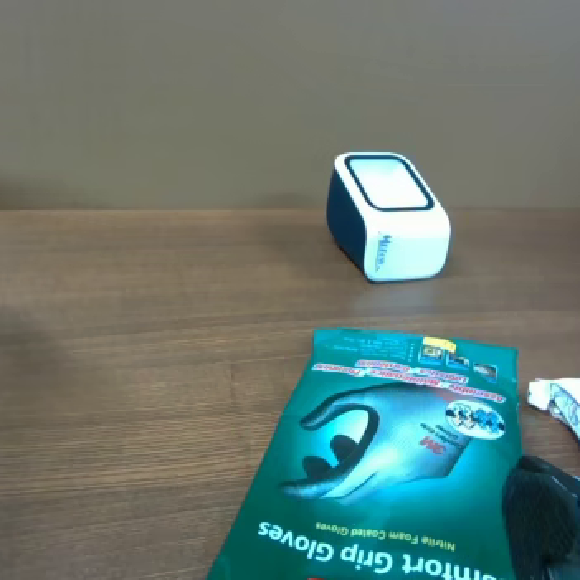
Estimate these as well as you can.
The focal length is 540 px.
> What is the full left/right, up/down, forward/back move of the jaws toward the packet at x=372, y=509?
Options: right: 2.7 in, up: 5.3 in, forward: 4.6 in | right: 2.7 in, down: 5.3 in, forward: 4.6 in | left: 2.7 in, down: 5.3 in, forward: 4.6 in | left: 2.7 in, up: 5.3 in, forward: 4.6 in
right: 2.7 in, down: 5.3 in, forward: 4.6 in
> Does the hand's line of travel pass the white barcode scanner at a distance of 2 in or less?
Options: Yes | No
No
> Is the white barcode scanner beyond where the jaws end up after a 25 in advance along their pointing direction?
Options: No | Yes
No
